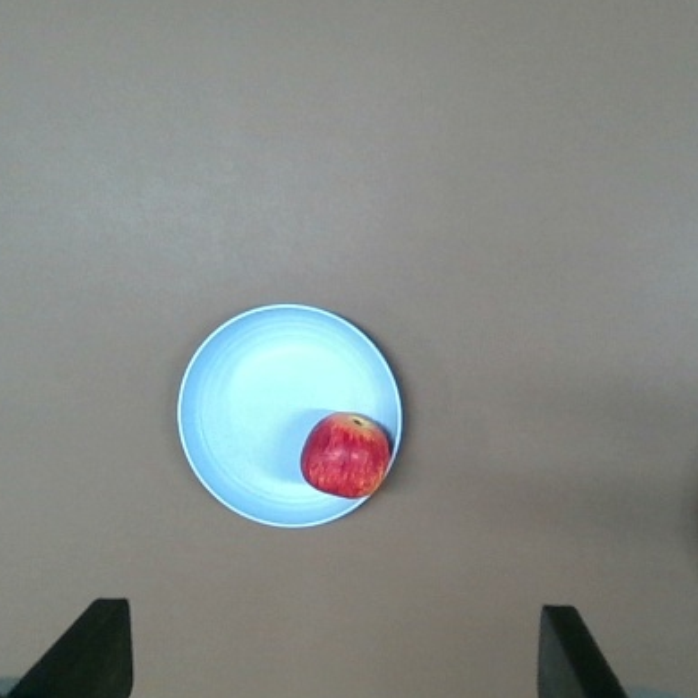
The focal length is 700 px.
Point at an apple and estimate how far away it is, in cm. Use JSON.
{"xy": [344, 464], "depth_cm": 56.8}
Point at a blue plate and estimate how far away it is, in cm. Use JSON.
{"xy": [276, 367], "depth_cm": 62.3}
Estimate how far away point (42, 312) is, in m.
0.64
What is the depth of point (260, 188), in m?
0.61
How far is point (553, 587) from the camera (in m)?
0.64
